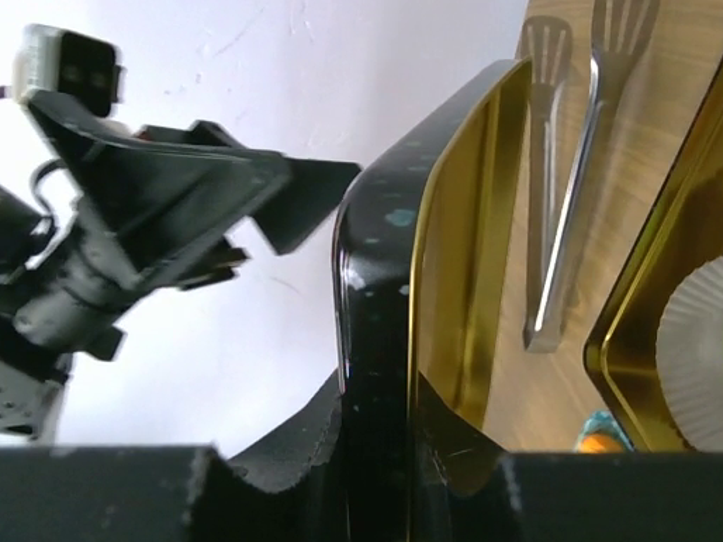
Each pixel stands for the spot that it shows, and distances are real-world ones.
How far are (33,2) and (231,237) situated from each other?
327mm

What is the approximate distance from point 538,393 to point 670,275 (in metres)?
0.207

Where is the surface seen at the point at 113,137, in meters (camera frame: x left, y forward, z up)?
(0.109, 0.248, 0.059)

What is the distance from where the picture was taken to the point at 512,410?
1.594 ft

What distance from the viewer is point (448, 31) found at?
0.609m

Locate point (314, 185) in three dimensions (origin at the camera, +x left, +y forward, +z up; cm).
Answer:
(2.7, 32.0, 4.9)

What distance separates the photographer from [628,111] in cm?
34.9

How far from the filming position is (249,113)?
65.4cm

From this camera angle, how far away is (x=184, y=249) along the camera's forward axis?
0.811 ft

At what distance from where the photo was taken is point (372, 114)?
2.164ft

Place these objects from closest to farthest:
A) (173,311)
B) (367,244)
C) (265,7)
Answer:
(367,244) < (265,7) < (173,311)

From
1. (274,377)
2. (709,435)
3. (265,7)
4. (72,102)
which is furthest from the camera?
(274,377)

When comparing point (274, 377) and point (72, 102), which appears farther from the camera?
point (274, 377)

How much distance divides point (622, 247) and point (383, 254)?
30.0 cm

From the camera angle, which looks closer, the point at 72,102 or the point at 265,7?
the point at 72,102

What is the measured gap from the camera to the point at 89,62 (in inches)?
11.36

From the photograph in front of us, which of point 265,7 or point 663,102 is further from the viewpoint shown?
point 265,7

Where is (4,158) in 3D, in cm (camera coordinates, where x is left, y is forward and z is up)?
(40.1, 63.1, 12.6)

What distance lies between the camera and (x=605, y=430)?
0.315 metres

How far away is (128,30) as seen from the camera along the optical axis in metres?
0.599

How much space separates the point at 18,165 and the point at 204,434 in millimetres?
514

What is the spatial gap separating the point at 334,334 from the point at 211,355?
190 millimetres

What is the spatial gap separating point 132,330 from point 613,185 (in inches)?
27.19
